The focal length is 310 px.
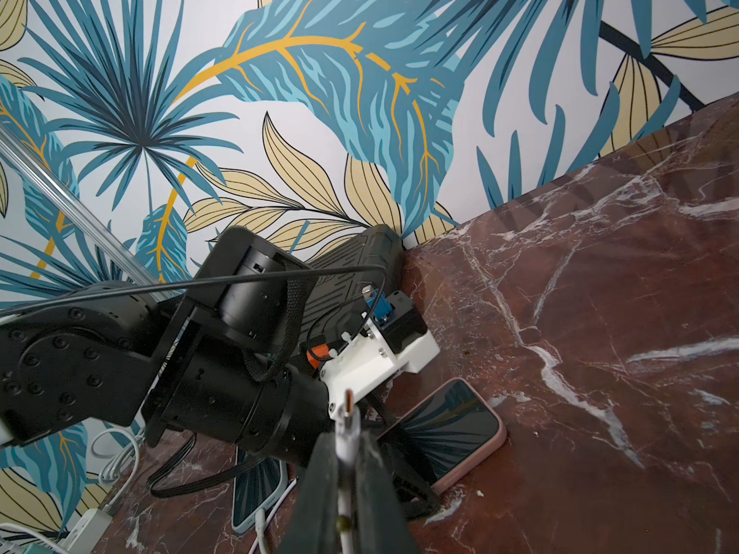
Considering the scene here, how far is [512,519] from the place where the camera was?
0.704 ft

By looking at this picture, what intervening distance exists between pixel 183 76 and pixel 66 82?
27.9cm

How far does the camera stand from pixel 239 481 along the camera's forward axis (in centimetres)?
38.3

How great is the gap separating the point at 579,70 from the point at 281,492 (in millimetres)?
626

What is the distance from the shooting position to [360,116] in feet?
1.72

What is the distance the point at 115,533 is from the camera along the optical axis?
46.1 centimetres

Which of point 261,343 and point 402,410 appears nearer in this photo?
point 261,343

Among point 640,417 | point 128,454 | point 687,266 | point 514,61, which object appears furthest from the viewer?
point 128,454

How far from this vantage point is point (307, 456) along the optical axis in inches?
8.35

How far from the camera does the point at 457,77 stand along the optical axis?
18.61 inches

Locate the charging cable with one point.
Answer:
[347, 407]

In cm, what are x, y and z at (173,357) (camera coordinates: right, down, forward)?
(-11.9, 4.5, 17.9)

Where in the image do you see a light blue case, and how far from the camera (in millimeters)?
(256, 483), 363 millimeters

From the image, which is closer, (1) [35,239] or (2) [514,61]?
(2) [514,61]

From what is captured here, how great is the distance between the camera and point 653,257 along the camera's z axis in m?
0.30

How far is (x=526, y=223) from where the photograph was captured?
45.4cm

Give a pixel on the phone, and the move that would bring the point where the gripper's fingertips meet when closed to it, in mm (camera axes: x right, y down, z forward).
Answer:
(450, 423), offset (77, 71, 187)

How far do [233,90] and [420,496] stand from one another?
0.62 m

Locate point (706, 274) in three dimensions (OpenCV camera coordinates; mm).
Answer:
(263, -2, 267)

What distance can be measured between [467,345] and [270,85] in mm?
499
